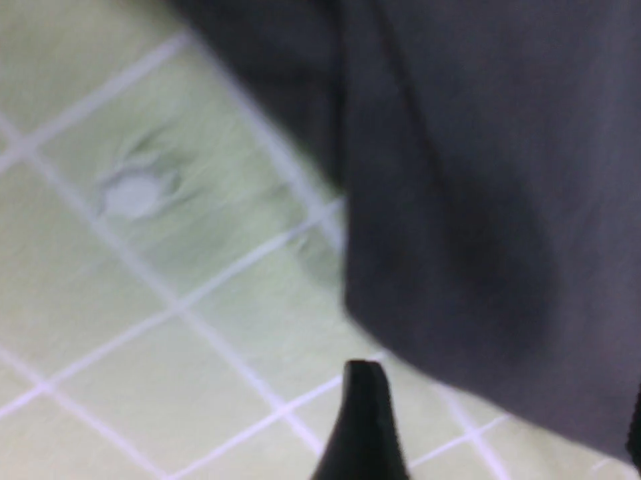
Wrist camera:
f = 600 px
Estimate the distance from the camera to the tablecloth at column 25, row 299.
about 5.1 inches

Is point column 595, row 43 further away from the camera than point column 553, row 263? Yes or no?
no

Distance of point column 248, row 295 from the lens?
about 5.7 inches

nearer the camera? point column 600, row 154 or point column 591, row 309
point column 600, row 154

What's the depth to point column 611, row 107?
about 5.6 inches

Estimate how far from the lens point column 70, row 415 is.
about 5.9 inches

